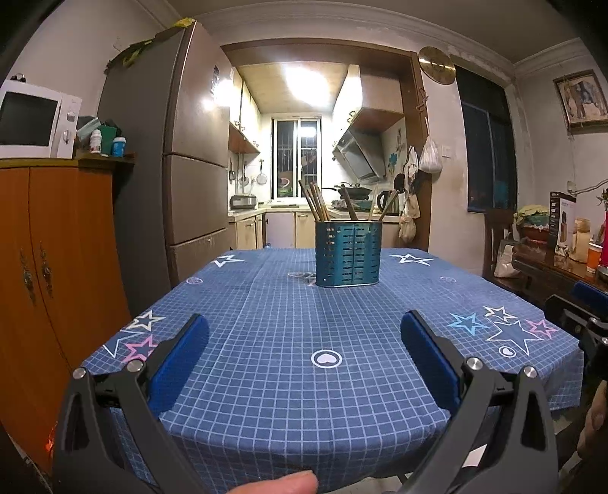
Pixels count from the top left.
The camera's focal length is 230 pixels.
Input: what depth is the fridge at pixel <182, 160> at
(Unit: millimetres)
Output: ~786 millimetres.
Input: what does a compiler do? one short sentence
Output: A compiler translates source code into a lower-level form such as machine code.
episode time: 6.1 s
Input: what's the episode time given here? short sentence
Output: The episode time is 6.1 s.
Input: how far pixel <381, 402> from the teal perforated utensil holder at pixel <348, 254>
(Unit: millimetres)
Output: ~333 millimetres.
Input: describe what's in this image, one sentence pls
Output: A gripper is over a table with a blue checked, star-patterned tablecloth and a teal holder of utensils, with a fridge, a microwave and a kitchen behind it.
Input: Report the depth value at the teal perforated utensil holder at pixel <348, 254>. (Unit: millimetres)
Output: ~484 millimetres.
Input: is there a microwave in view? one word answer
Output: Yes
